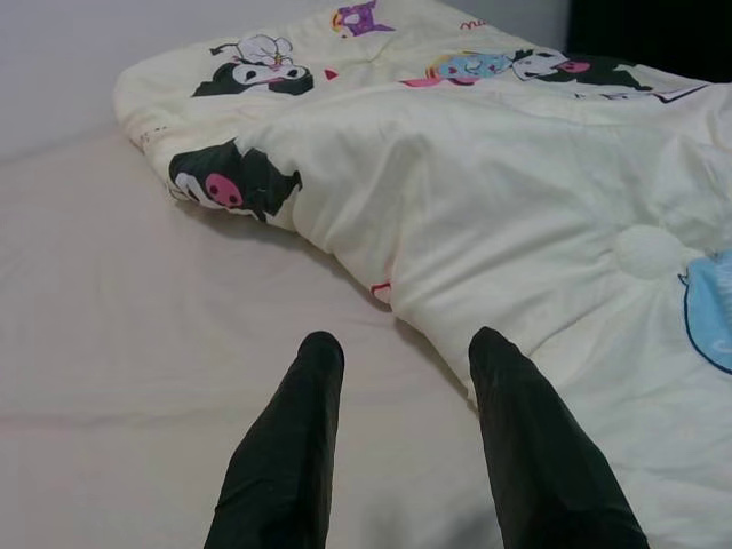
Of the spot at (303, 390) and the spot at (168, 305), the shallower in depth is the spot at (303, 390).
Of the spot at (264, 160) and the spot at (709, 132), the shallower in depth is the spot at (709, 132).
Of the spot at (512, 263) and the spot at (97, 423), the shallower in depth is the spot at (512, 263).
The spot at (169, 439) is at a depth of 31.9 centimeters.
